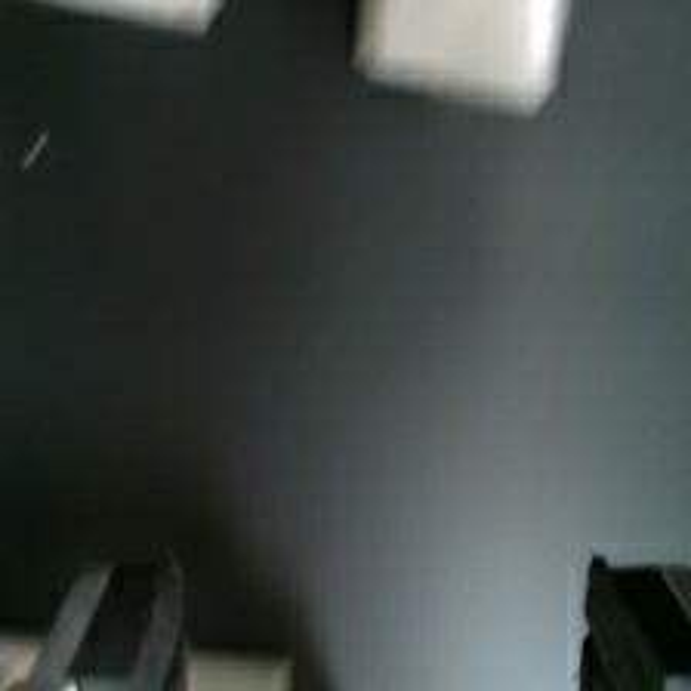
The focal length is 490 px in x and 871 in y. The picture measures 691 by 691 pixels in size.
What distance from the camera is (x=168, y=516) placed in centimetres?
12.4

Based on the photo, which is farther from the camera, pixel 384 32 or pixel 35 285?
pixel 35 285

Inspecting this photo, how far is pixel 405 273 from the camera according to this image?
12.1cm

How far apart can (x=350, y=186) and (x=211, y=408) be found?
46mm

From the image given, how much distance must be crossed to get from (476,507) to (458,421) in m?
0.016

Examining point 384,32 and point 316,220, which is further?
point 316,220

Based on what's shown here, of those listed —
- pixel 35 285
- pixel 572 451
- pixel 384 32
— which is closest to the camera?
pixel 384 32

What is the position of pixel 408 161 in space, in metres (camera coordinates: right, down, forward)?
(0.014, -0.024, 0.116)

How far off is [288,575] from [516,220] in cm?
7.9

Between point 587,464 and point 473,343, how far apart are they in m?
0.040

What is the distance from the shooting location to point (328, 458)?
0.127 meters

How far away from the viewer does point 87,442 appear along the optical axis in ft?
0.388

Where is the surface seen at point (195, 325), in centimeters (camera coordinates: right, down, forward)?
(-3.7, -0.2, 11.8)

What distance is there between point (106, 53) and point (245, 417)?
0.056m

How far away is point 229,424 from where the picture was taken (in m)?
0.123

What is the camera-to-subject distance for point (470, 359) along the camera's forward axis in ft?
0.417

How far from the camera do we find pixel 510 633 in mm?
143

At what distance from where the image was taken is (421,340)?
0.125 meters

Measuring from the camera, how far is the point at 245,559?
5.06 inches

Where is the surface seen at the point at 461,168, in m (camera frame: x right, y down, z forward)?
(0.027, -0.023, 0.118)

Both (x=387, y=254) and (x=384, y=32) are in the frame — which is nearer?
(x=384, y=32)

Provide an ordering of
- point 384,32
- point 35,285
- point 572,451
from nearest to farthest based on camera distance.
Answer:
point 384,32 → point 35,285 → point 572,451
